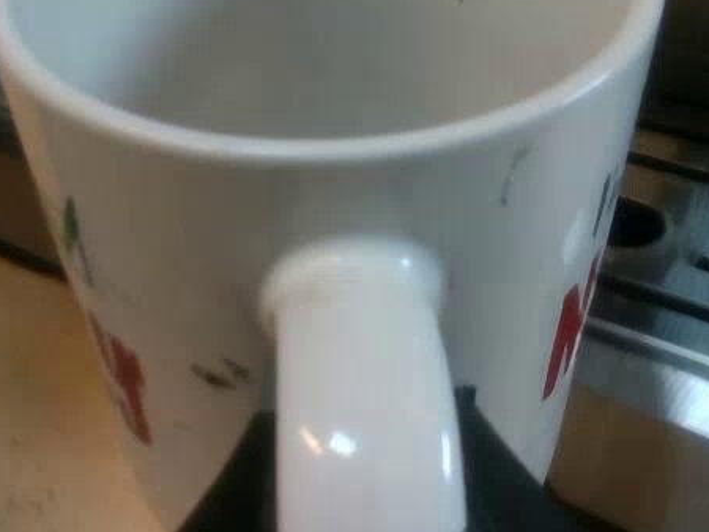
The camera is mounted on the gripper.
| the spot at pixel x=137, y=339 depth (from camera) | 131 mm |
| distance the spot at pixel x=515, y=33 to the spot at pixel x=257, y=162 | 80 mm |
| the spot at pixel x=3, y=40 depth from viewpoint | 119 mm |
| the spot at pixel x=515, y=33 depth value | 166 mm |
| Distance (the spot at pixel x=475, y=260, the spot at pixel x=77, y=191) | 49 mm |
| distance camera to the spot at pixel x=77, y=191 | 117 mm |
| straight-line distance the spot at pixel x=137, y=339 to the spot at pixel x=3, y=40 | 42 mm |
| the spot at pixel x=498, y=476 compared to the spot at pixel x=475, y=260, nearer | The spot at pixel x=498, y=476 |
